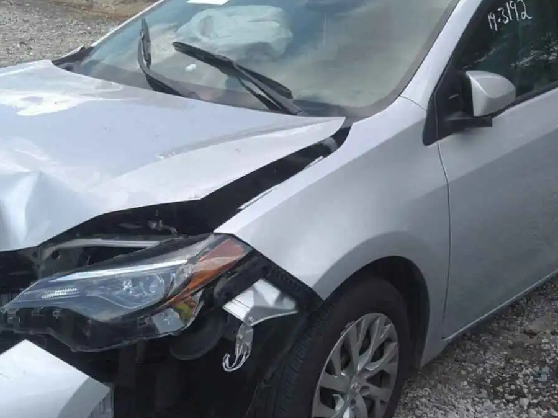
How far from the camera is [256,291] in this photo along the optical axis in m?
2.66

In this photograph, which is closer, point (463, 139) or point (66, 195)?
point (66, 195)

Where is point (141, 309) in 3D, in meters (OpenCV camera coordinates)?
(-0.37, 0.27, 2.51)

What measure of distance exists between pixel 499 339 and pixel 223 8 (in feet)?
6.44

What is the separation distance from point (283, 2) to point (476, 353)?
1.76m

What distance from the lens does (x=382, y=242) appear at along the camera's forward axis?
9.85 feet

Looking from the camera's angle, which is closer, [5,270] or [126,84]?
[5,270]

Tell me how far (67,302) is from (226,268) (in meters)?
0.45

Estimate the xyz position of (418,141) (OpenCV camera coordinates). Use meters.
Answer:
(0.48, -0.23, 3.25)

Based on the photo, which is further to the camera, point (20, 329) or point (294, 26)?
point (294, 26)

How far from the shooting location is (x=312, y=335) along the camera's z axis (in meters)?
2.86

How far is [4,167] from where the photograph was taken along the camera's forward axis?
292 cm

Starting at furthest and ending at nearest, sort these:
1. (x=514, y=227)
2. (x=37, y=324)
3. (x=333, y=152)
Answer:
(x=514, y=227) > (x=333, y=152) > (x=37, y=324)

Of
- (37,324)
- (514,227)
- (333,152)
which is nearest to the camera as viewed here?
(37,324)

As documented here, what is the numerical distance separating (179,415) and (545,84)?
6.63 ft

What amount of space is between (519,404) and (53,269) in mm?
2019

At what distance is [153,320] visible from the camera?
2.51m

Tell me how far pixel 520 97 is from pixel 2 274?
6.99ft

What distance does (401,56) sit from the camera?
351 cm

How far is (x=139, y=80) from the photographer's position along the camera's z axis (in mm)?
3800

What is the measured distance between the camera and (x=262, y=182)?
9.78 feet

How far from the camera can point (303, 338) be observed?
2.86 m

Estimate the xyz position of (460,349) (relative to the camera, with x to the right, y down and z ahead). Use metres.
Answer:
(0.82, 0.63, 4.21)
